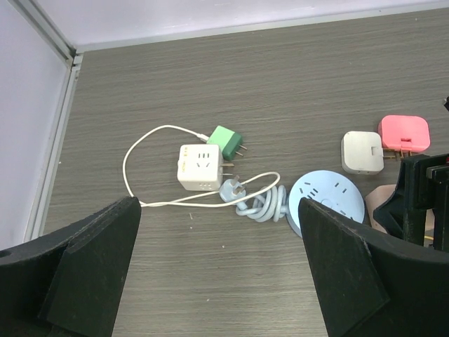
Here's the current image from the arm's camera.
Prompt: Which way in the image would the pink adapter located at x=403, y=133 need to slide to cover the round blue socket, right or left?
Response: left

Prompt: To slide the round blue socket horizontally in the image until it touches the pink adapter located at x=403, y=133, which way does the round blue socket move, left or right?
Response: right

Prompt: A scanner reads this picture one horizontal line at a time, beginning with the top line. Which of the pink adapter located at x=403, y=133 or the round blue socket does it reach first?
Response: the pink adapter

